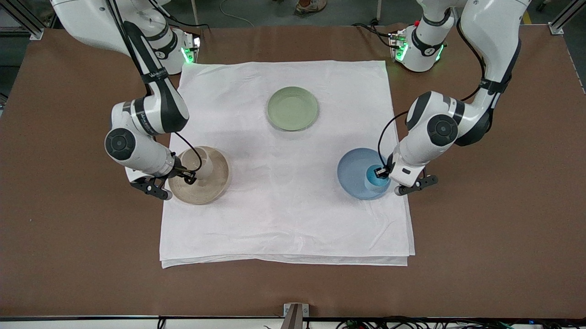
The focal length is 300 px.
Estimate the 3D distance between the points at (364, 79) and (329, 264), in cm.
77.4
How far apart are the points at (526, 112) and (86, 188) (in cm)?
176.3
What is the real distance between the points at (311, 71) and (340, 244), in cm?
72.8
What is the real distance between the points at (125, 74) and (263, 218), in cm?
90.0
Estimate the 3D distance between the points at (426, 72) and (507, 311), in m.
0.936
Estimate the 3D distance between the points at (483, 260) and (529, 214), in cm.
25.6
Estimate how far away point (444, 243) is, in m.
1.026
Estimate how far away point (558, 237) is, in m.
1.022
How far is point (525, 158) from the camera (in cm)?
113.4
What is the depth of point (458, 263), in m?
1.005
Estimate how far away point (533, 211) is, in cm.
106.0
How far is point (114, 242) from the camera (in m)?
1.050
